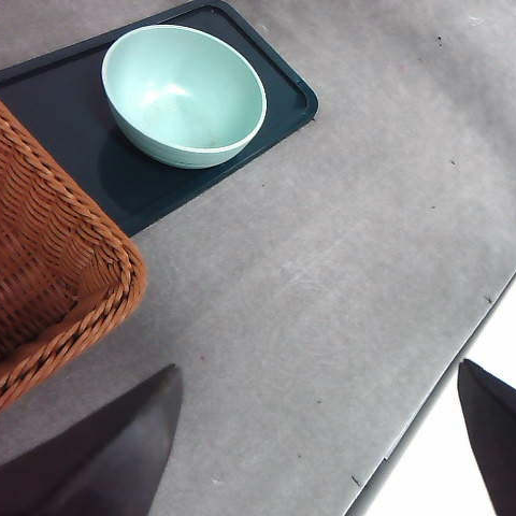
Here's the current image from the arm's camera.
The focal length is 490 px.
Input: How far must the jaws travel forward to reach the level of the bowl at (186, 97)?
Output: Approx. 34.5 cm.
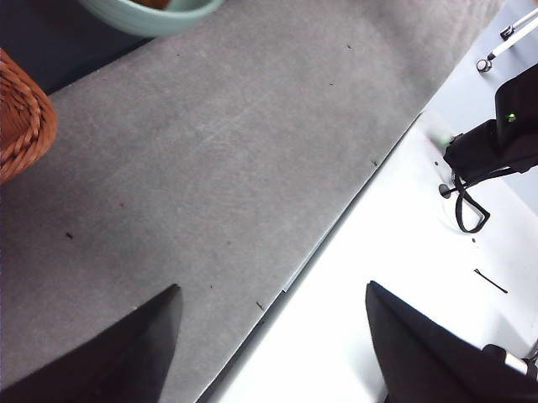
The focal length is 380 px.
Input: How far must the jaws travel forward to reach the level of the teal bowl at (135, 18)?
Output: Approx. 18.4 cm.
